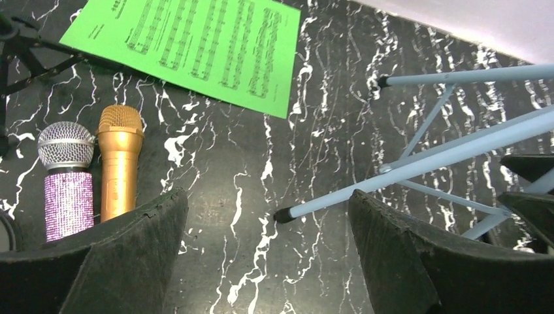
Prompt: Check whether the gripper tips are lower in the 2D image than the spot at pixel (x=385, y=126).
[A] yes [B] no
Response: A

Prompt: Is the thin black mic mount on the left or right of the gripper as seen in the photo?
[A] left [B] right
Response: A

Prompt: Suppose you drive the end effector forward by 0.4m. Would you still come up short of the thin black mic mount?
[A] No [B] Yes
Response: A

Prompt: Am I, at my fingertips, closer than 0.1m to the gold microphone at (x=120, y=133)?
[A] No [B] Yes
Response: A

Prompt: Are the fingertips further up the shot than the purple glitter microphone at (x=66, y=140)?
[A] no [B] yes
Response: A

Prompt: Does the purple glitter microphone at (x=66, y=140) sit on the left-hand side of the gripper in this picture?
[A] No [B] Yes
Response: B

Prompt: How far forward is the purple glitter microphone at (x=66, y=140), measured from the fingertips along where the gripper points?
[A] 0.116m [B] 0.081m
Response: A

